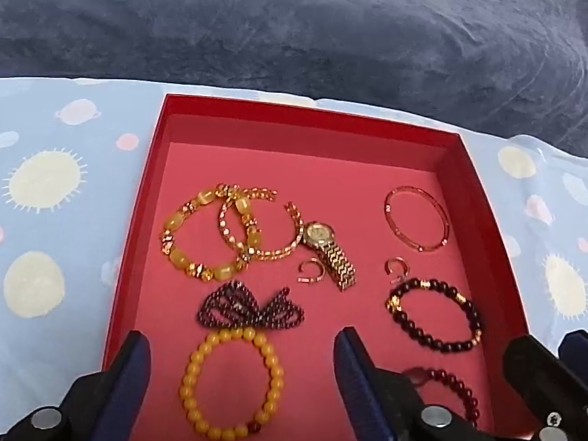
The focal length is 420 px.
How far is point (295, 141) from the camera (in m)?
0.323
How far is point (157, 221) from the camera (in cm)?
28.3
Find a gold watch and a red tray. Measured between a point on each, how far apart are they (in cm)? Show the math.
Gold watch: pixel (315, 232), depth: about 28.4 cm
Red tray: pixel (338, 164), depth: about 33.3 cm
Difference across the image: about 6.2 cm
Depth difference = 33.3 - 28.4 = 4.9 cm
Total distance = sqrt(difference across the image^2 + depth difference^2) = sqrt(6.2^2 + 4.9^2) = 7.9 cm
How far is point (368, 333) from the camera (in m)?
0.251
